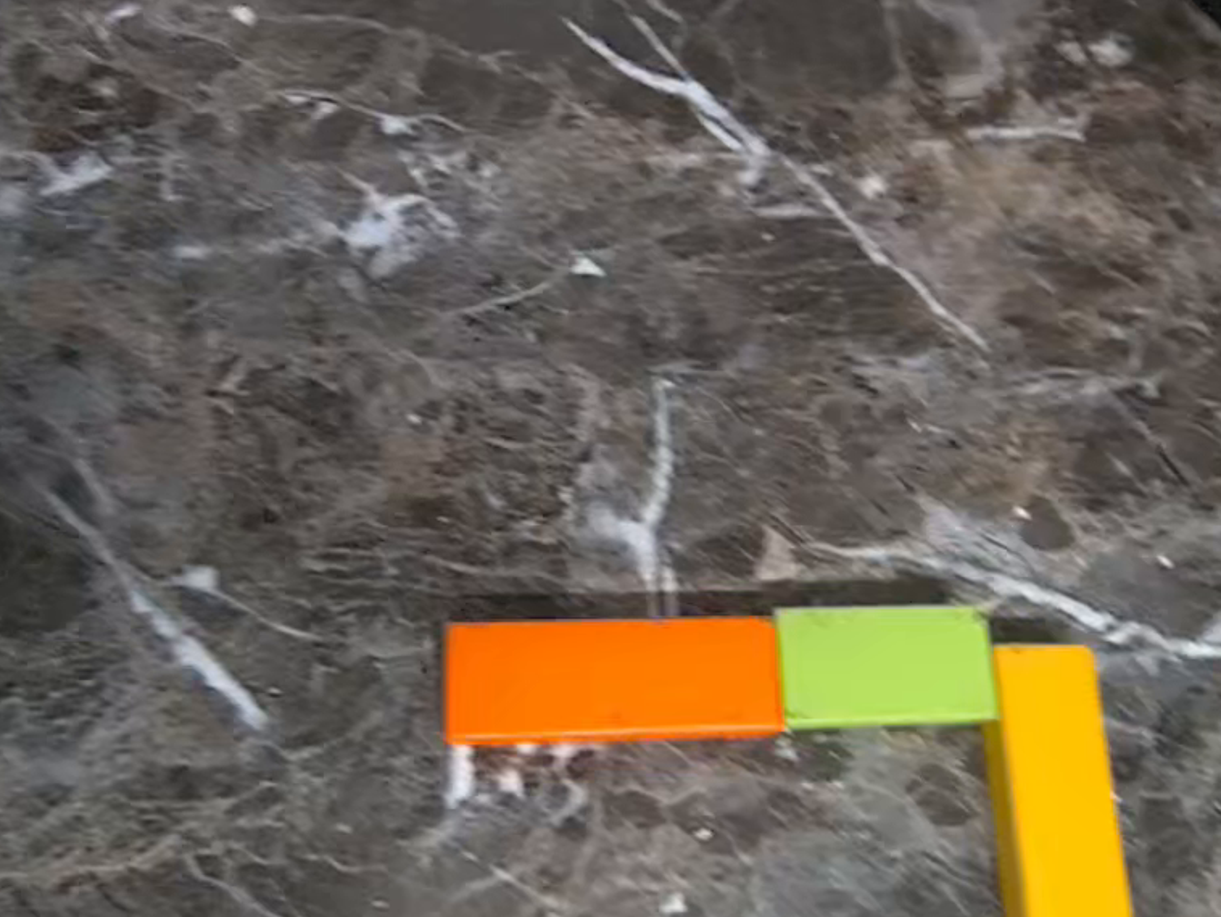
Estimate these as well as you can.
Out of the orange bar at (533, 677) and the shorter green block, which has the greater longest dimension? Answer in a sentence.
Going by longest dimension, the larger of the orange bar at (533, 677) and the shorter green block is the orange bar.
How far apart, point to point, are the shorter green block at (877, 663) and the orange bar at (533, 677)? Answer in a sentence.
A straight line from the shorter green block at (877, 663) to the orange bar at (533, 677) would be 9.3 centimeters long.
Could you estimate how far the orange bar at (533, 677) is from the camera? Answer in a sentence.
The estimated depth of the orange bar at (533, 677) from the camera is 28.3 centimeters.
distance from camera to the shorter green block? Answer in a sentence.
The distance between the lens and the shorter green block is 29.5 centimeters.
